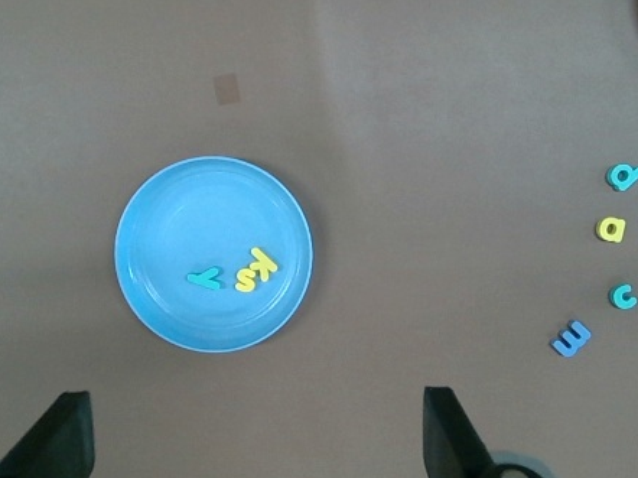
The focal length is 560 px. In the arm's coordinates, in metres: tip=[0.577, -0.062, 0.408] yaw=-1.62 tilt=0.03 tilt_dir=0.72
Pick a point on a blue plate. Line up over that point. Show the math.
Blue plate: at (199, 221)
Going straight down, the gripper lands at: (294, 223)
Gap right in the image ≈ -0.097 m
Gap up in the image ≈ 0.002 m
Image right, in the arm's axes = (cos(yaw), sin(yaw)) = (cos(-1.62), sin(-1.62)) = (-0.049, -0.999)
Image up, in the arm's axes = (-sin(yaw), cos(yaw)) = (0.999, -0.049)
Move = gap right × image right + gap up × image up = -0.097 × (-0.049, -0.999) + 0.002 × (0.999, -0.049) = (0.007, 0.097) m
New position = tip + move = (0.577, -0.062) + (0.007, 0.097) = (0.584, 0.035) m
Length of the move = √(0.007² + 0.097²) = 0.097 m
Lined up to begin with (within 0.02 m)? 0.097 ≥ 0.02, so no
